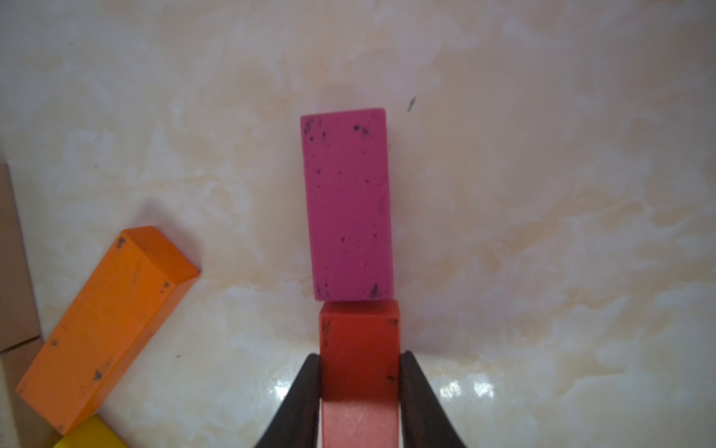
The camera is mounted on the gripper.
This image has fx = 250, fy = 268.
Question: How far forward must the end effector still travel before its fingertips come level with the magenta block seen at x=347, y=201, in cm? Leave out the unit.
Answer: 1.8

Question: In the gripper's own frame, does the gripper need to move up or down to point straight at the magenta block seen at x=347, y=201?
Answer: up

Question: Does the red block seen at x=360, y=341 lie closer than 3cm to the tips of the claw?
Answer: Yes

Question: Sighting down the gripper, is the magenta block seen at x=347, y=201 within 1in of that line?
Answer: No

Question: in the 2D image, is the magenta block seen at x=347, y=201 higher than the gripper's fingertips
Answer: Yes

